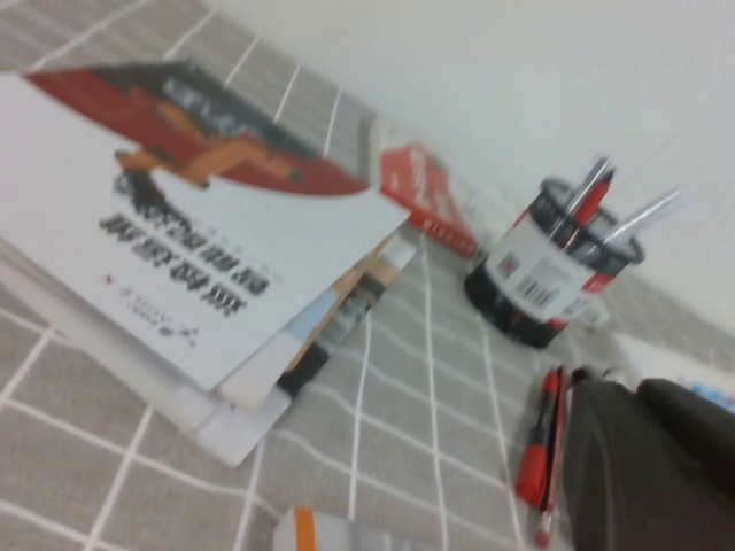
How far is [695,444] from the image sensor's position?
93 mm

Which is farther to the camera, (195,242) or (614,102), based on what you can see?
(614,102)

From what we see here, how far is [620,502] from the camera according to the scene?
0.248ft

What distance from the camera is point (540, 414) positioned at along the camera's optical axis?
0.440 m

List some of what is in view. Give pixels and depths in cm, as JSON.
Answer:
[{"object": "holder", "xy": [549, 279], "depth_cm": 49.5}, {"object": "pen", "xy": [538, 448], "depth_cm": 40.3}]

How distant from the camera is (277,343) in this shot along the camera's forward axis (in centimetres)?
33.0

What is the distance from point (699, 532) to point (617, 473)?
17 millimetres

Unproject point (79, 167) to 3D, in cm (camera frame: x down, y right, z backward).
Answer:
(-6.1, -14.6, -36.6)

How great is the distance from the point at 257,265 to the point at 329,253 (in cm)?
6.3

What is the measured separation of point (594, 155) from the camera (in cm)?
77.1

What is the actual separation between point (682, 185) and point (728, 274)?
0.139 metres

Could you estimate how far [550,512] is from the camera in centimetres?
37.2

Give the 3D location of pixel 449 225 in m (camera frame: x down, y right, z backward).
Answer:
(-0.050, 0.075, -0.585)

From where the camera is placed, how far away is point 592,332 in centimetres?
62.0

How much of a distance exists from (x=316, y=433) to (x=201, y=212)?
14.4 cm

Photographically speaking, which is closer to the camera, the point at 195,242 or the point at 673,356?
the point at 195,242

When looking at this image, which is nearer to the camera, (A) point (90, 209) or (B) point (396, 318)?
(A) point (90, 209)

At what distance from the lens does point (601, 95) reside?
735mm
